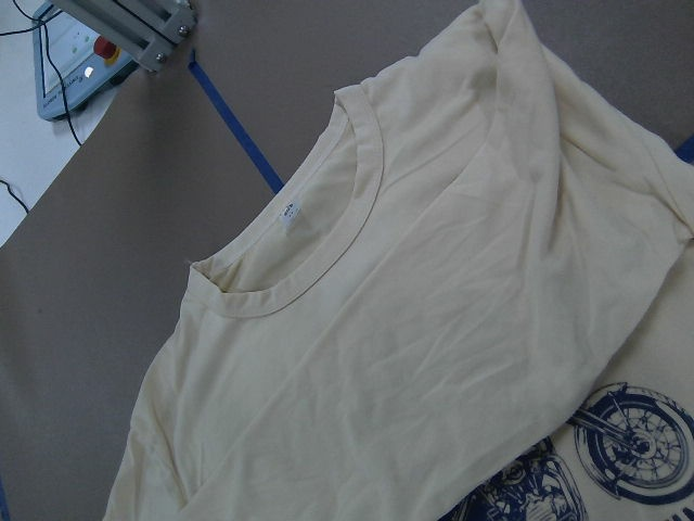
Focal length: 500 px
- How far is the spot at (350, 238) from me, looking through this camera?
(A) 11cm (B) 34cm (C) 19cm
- B
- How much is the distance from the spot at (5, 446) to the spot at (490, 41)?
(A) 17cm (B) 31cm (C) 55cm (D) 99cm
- C
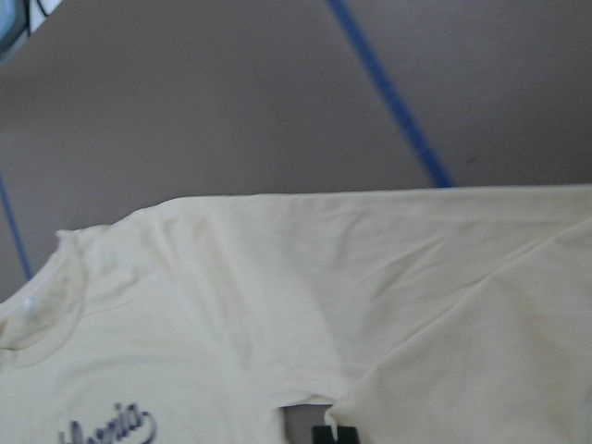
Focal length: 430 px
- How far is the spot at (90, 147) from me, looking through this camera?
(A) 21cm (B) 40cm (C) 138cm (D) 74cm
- B
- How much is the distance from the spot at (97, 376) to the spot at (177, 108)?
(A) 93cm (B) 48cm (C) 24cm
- C
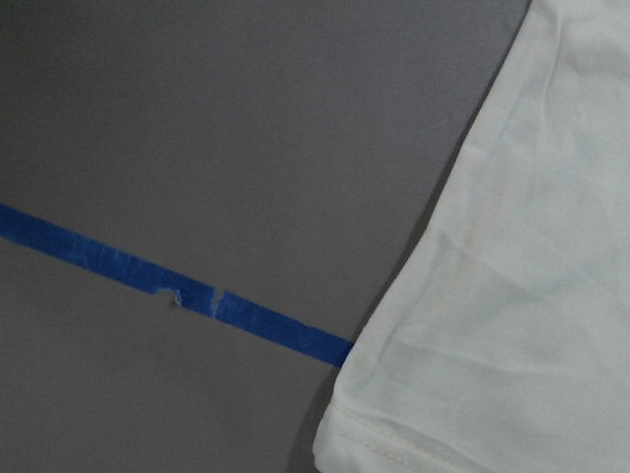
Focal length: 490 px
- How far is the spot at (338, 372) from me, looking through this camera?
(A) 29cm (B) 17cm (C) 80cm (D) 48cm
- B
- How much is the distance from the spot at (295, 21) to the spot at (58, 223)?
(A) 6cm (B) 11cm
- B
